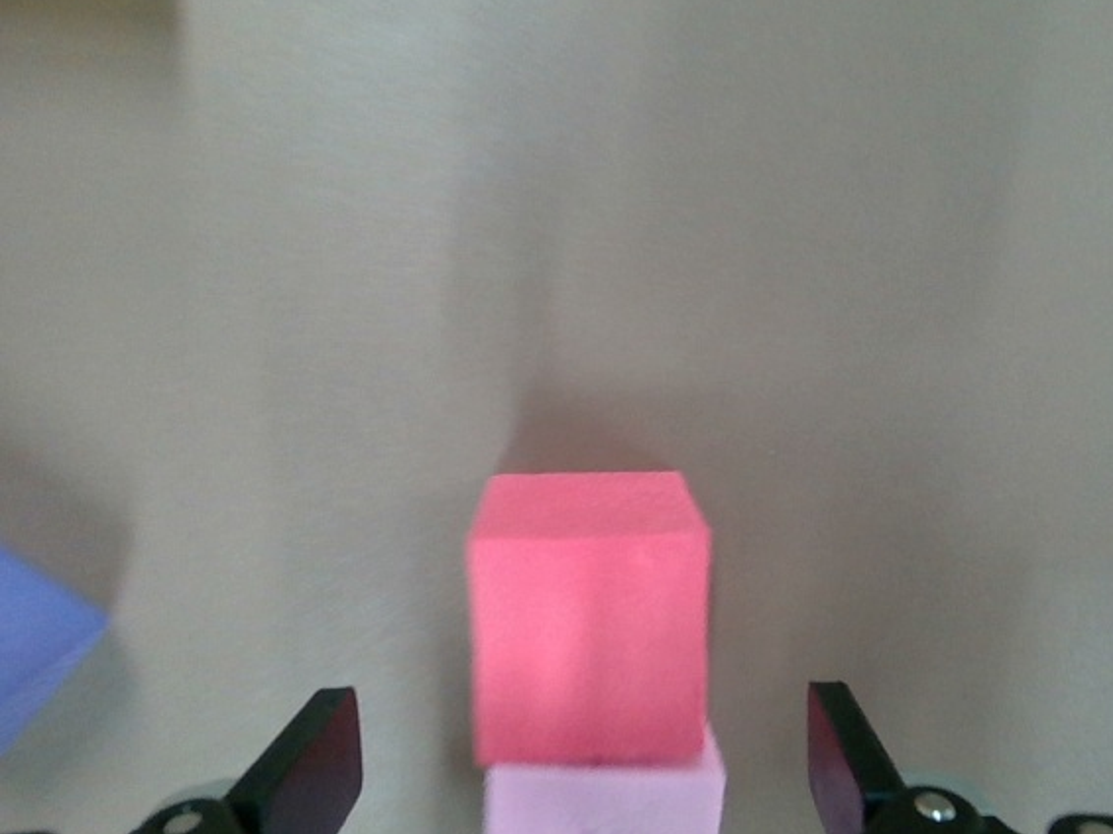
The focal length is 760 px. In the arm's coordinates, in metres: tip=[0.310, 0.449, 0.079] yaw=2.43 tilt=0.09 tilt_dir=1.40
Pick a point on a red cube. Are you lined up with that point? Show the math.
Red cube: at (585, 614)
Where the gripper would land: (584, 640)
Error right in the image ≈ 0.001 m
Error up in the image ≈ 0.007 m
Image right, in the arm's axes = (cos(yaw), sin(yaw)) = (cos(2.43), sin(2.43)) = (-0.757, 0.653)
Image up, in the arm's axes = (-sin(yaw), cos(yaw)) = (-0.653, -0.757)
Move = error right × image right + error up × image up = 0.001 × (-0.757, 0.653) + 0.007 × (-0.653, -0.757) = (-0.005, -0.005) m
New position = tip + move = (0.310, 0.449) + (-0.005, -0.005) = (0.305, 0.444) m
Distance to move = √((-0.005)² + (-0.005)²) = 0.007 m
Lined up (within 0.02 m)? 0.007 < 0.02, so yes
